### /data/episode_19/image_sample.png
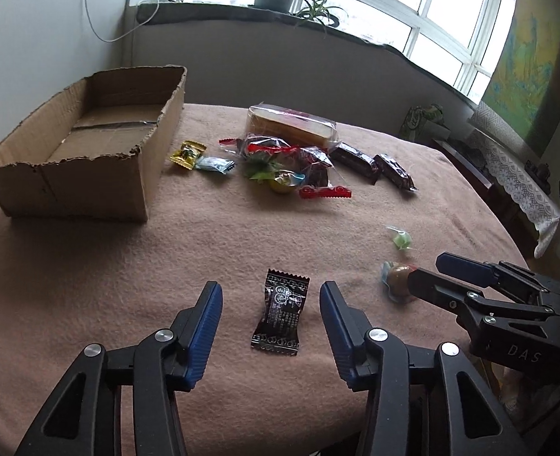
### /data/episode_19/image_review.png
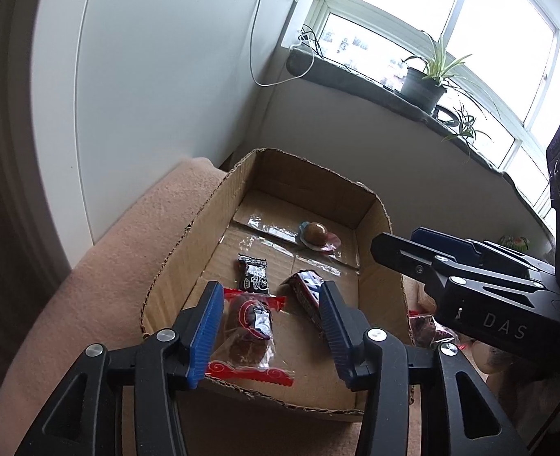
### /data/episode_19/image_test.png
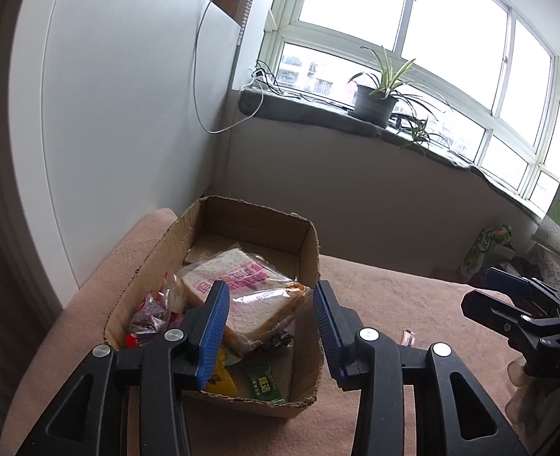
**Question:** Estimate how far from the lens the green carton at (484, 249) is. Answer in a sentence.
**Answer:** It's roughly 80.3 cm from the lens.

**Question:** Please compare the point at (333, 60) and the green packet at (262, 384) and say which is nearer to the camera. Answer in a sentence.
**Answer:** It looks like the green packet at (262, 384) is nearer.

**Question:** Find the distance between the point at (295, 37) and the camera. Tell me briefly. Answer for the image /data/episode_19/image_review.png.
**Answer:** Maybe 67.9 cm.

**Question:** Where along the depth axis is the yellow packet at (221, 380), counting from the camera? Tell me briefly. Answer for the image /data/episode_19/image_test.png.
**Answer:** 17.9 cm.

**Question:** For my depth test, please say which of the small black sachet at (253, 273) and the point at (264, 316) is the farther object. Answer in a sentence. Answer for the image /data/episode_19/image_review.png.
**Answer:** The small black sachet at (253, 273) is the more distant one.

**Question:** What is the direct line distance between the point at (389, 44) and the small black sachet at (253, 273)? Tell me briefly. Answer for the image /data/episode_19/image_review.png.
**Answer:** Approximately 151.1 cm.

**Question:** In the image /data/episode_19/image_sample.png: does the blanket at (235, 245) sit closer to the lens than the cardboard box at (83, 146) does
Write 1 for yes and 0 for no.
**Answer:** 1

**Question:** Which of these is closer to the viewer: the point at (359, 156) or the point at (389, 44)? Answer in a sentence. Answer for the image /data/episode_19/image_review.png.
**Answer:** It looks like the point at (359, 156) is nearer.

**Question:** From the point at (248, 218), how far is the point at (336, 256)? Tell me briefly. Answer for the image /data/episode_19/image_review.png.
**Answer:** Roughly 10.9 cm in a straight line.

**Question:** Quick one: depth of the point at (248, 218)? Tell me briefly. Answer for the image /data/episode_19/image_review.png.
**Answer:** Roughly 27.9 cm.

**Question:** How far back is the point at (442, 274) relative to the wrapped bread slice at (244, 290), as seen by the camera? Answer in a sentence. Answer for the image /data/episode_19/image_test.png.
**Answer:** The gap is 71.5 cm.

